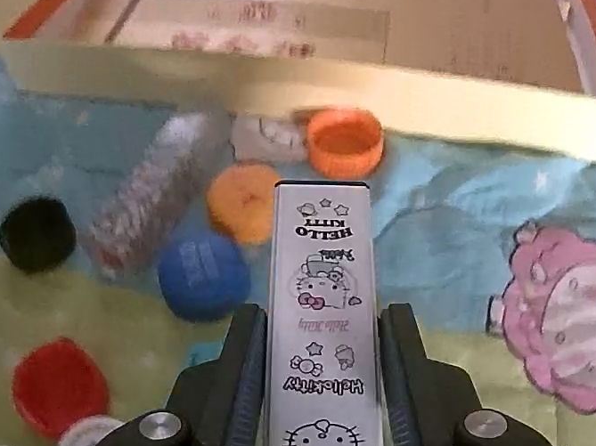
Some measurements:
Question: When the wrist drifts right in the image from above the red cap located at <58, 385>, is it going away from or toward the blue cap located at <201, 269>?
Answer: toward

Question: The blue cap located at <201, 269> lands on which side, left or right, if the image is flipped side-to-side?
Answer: right

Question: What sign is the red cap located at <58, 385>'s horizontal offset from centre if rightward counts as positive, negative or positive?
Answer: negative

